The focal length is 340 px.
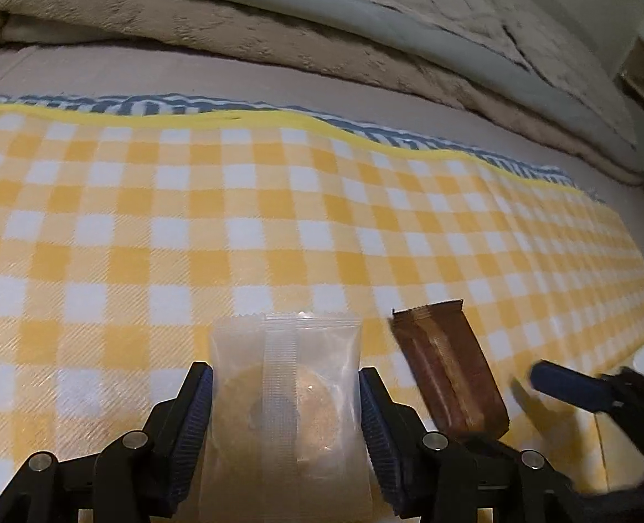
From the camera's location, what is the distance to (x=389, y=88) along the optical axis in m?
0.420

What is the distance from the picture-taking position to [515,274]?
25.0 cm

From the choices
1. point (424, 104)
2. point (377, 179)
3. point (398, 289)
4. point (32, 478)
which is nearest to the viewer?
point (32, 478)

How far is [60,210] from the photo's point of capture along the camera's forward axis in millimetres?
148

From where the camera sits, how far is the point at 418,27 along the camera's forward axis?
1.254 feet

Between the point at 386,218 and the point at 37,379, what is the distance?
215 mm

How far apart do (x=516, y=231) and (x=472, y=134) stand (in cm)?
22.5

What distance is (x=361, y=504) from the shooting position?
9.1 centimetres

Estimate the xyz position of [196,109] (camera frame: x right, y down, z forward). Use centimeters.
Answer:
(-9.2, -11.8, 24.3)

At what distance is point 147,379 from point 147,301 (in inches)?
1.44

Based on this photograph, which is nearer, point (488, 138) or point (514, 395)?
point (514, 395)

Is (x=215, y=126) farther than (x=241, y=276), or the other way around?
(x=215, y=126)

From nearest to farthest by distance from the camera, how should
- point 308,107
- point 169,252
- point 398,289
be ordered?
point 169,252
point 398,289
point 308,107

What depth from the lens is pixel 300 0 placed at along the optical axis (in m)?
0.319

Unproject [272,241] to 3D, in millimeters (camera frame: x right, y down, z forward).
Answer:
(-26, -11, 189)

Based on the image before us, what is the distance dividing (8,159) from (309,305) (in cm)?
20.2

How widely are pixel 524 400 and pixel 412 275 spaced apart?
111mm

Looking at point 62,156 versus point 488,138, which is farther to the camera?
point 488,138

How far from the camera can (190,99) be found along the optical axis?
26.0 cm

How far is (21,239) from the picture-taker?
129 millimetres

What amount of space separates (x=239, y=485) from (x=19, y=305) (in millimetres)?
121

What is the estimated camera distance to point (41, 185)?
0.150 meters

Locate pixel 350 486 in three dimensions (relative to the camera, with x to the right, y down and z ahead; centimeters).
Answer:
(1.1, 6.9, 9.4)
